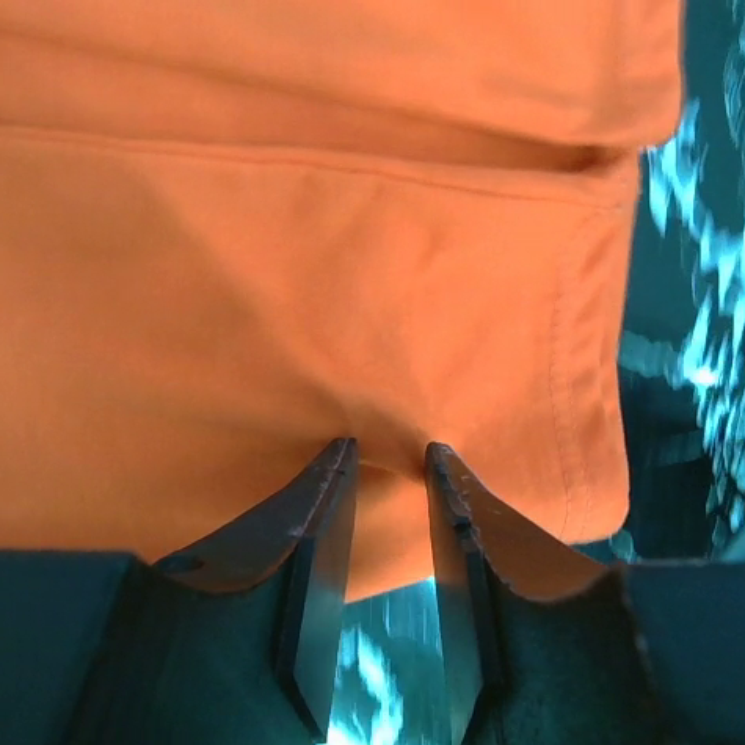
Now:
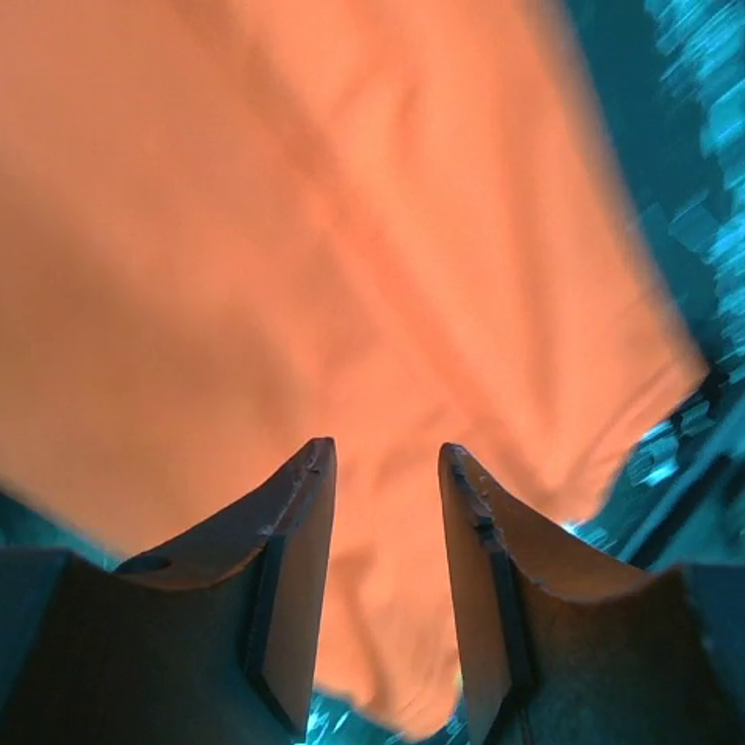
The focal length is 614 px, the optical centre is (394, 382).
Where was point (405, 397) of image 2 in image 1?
hidden
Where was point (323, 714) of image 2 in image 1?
out of view
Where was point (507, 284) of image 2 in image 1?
hidden
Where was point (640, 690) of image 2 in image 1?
on the gripper
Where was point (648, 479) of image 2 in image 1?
hidden
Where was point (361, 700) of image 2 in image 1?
out of view
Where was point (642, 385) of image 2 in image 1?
hidden
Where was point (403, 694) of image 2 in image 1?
out of view
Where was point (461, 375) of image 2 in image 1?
hidden
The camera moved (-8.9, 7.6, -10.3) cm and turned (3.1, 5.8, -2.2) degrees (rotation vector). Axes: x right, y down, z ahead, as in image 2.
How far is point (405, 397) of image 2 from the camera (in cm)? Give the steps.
Match in image 1: hidden, so can't triangulate
Estimated depth ~ 22.7 cm
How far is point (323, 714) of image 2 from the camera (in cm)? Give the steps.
Match in image 1: out of view, so can't triangulate
Estimated depth ~ 23.7 cm
